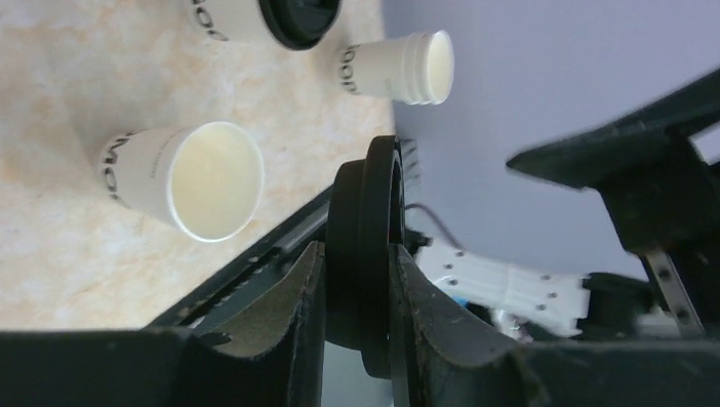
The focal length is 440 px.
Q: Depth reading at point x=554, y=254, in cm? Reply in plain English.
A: The camera sees point x=554, y=254 at a depth of 81.8 cm.
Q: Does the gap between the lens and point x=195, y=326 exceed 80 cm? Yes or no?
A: No.
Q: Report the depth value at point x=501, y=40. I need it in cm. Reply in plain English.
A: The image puts point x=501, y=40 at a depth of 69.5 cm.
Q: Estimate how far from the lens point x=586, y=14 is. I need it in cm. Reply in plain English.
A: The range from the camera to point x=586, y=14 is 62.0 cm.
